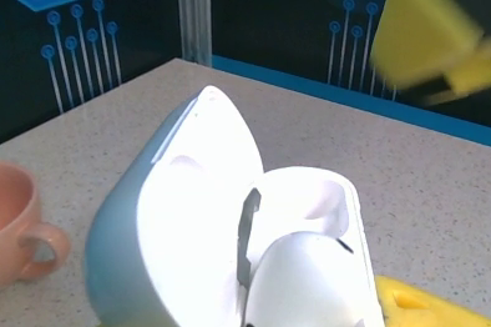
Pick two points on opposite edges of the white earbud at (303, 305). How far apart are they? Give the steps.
Real span ≈ 1.4 cm
Endpoints: (247, 301), (363, 310)
Span in the image = √((363 − 247)² + (310 − 301)²) = 116 px
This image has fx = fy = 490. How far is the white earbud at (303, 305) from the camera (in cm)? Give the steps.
Depth = focal length × real span / span in the image = 490 × 1.4 / 116 = 5.9 cm
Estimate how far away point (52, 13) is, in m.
0.612
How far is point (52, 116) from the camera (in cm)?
65.3
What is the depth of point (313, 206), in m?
0.098
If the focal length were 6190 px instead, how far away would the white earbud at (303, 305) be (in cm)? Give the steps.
Depth = focal length × real span / span in the image = 6190 × 1.4 / 116 = 74.7 cm
